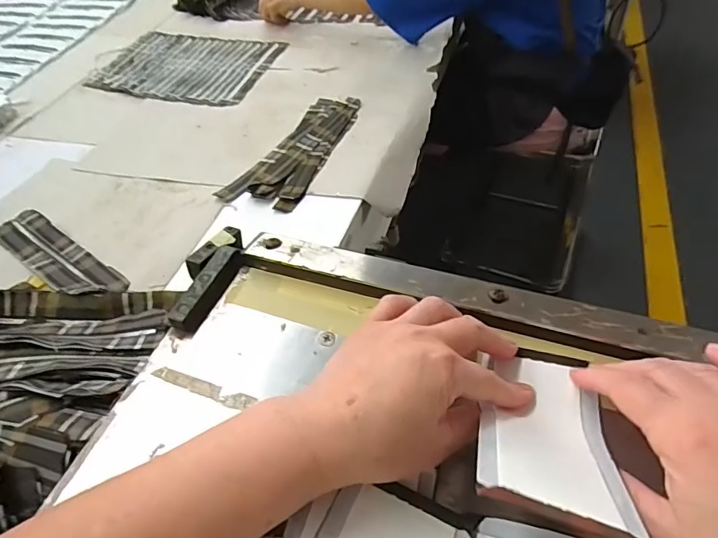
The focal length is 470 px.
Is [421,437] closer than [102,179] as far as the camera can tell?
Yes

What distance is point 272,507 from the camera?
0.215 metres

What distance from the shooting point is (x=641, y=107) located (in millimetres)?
1998

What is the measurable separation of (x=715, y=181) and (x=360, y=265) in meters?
2.046

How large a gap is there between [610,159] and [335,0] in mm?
1354

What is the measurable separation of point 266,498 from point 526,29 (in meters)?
1.038

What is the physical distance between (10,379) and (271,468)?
34.0 centimetres

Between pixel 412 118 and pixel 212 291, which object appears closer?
pixel 212 291

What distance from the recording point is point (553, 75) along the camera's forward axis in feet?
3.382

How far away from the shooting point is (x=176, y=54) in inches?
40.45

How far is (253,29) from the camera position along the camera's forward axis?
112.0 centimetres

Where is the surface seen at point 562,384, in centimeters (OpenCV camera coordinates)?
(12.9, 7.3, 30.8)

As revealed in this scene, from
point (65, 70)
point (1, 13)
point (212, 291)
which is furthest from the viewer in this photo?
point (1, 13)

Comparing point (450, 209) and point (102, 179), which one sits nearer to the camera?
point (102, 179)

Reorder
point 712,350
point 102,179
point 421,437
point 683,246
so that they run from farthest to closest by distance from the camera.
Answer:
1. point 683,246
2. point 102,179
3. point 712,350
4. point 421,437

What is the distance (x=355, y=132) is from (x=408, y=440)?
1.930 ft

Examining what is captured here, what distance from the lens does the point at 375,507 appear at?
0.250 m

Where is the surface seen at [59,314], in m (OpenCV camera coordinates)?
(-0.356, 0.054, 0.537)

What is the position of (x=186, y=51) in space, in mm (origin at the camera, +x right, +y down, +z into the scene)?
(-387, -486, 1031)

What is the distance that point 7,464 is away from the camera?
0.361m

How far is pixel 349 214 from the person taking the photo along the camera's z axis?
603 millimetres

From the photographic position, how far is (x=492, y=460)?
9.03 inches

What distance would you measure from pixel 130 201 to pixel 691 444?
69.1 cm
